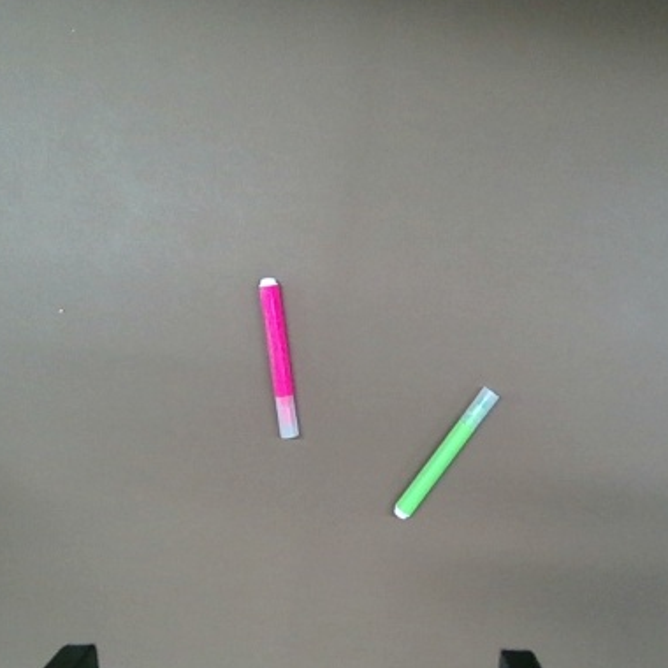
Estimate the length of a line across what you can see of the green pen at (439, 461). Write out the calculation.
Physical span ≈ 13.2 cm
Opposite edges: (398, 517), (491, 392)
Apparent span = √((491 - 398)² + (517 - 392)²) = 156 px
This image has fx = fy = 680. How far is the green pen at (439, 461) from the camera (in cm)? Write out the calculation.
Depth = focal length × physical span / apparent span = 680 × 13.2 / 156 = 57.5 cm
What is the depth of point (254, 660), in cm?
61.4
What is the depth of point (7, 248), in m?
0.562
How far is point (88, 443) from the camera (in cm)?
58.6
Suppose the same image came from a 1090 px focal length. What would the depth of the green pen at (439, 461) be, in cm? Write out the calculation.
Depth = focal length × physical span / apparent span = 1090 × 13.2 / 156 = 92.2 cm
